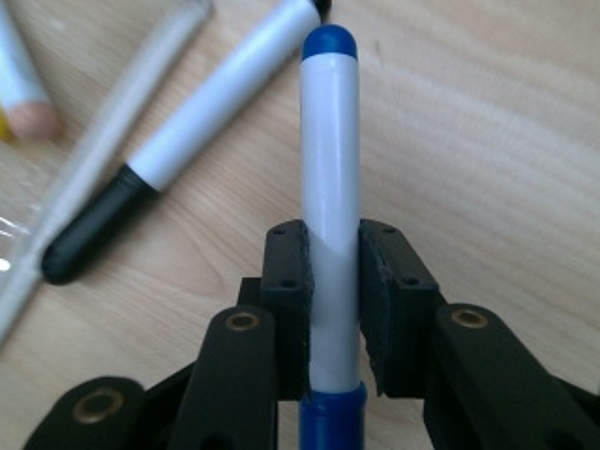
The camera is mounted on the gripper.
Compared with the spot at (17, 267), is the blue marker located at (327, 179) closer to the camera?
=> yes
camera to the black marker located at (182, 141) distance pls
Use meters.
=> approx. 0.134 meters
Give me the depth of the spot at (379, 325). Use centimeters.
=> approx. 8.0 centimeters
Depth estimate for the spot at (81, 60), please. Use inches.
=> approx. 6.0 inches
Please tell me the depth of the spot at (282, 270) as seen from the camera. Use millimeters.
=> approx. 80 millimeters
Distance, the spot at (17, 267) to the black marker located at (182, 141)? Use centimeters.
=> approx. 7.3 centimeters
